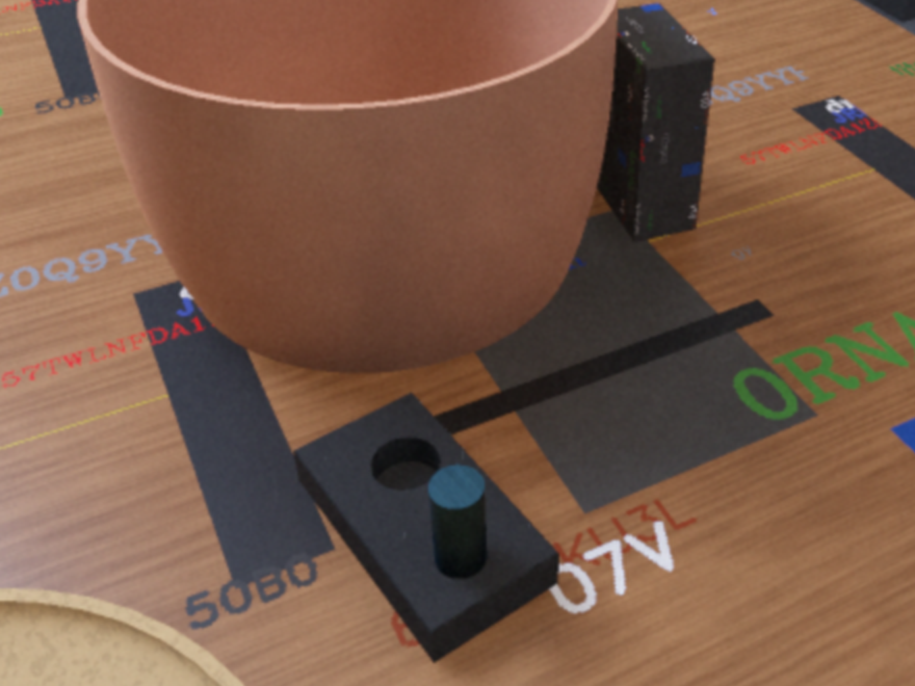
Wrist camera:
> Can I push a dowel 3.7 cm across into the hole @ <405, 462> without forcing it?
no
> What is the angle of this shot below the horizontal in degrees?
42
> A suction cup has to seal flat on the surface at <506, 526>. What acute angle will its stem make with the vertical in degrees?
0
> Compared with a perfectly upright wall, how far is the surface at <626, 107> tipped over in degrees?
0
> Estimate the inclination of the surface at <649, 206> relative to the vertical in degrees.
0
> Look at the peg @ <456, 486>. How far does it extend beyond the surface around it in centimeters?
3.1
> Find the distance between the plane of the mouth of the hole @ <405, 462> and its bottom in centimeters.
1.2
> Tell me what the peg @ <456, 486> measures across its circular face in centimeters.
1.5
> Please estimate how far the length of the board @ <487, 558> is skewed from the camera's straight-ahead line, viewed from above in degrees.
31
